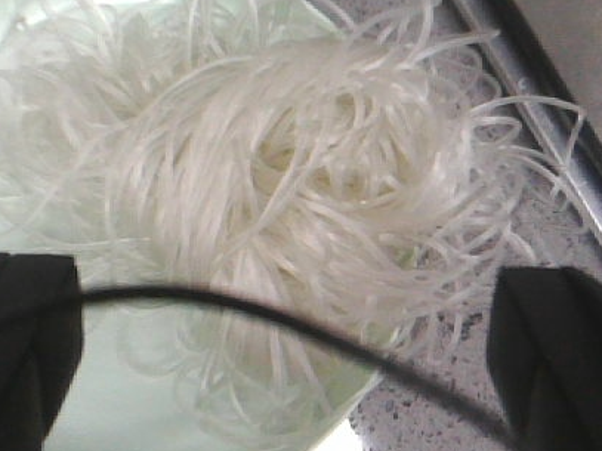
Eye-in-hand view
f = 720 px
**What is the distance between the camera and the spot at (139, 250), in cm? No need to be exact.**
23 cm.

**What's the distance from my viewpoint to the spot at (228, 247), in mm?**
204 mm.

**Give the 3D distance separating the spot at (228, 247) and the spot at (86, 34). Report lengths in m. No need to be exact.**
0.10 m.

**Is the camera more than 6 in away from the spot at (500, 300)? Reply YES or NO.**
NO.

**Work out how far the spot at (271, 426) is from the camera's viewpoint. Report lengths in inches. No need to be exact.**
9 in.

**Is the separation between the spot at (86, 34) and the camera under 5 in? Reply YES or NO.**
NO.

